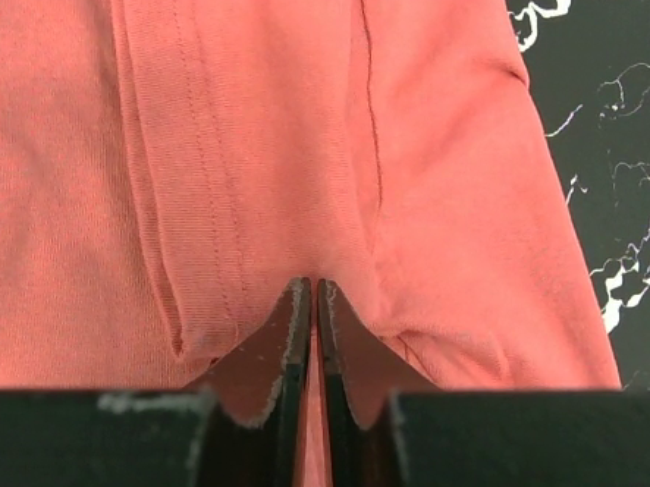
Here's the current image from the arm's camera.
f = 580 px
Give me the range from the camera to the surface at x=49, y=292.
14.2 centimetres

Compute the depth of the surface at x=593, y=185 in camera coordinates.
27.5 centimetres

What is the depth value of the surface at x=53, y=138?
14.7 centimetres

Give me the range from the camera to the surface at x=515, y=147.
21.5 centimetres

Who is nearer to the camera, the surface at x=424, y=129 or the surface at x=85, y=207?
the surface at x=85, y=207

